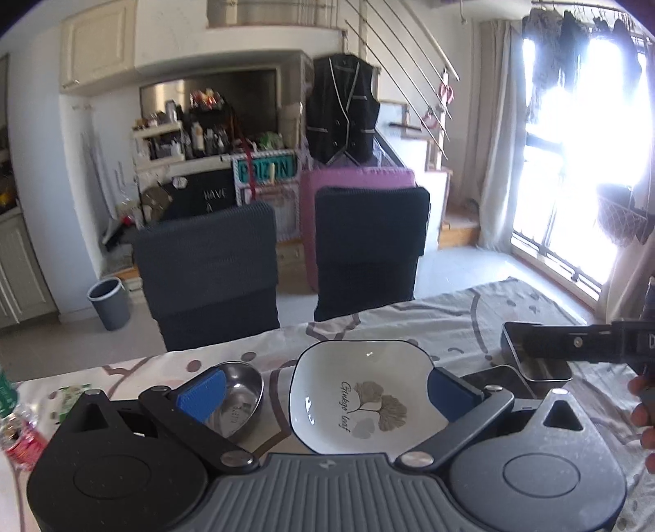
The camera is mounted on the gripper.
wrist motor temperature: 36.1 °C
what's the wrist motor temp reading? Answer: The wrist motor is at 36.1 °C.
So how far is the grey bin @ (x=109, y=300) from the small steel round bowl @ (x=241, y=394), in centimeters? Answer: 162.6 centimetres
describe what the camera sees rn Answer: A gripper reaches over a table with a patterned cloth, a white leaf-print dish and a metal bowl, with two dark-covered chairs, cluttered shelves and a bright window behind.
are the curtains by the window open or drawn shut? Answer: The curtains are open, letting in bright light.
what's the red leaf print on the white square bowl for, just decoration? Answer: The leaf print is greenish-brown, not red.
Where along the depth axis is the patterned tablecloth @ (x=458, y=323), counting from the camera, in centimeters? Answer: 51.7 centimetres
